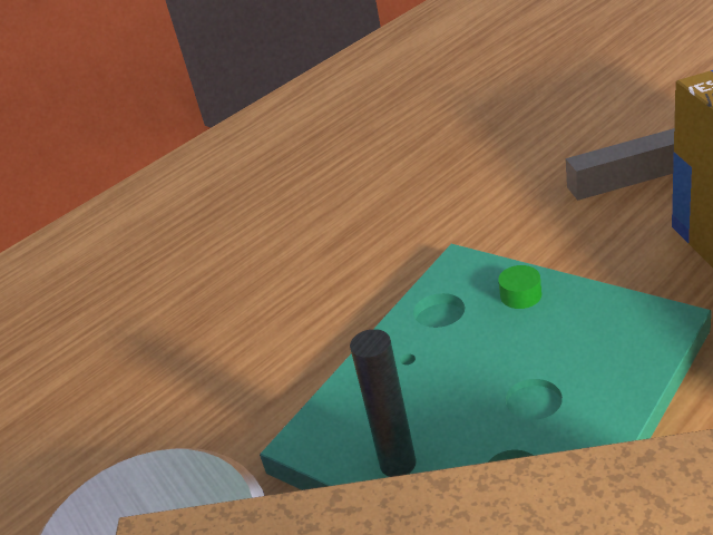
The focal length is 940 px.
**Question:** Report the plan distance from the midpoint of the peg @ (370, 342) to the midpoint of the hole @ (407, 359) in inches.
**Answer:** 2.2

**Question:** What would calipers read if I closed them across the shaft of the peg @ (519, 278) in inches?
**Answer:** 0.7

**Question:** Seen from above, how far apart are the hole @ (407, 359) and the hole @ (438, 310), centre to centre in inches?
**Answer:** 1.3

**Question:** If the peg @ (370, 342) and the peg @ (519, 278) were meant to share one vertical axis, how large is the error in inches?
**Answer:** 4.2

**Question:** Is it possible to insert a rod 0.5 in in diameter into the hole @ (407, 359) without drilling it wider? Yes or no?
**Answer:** no

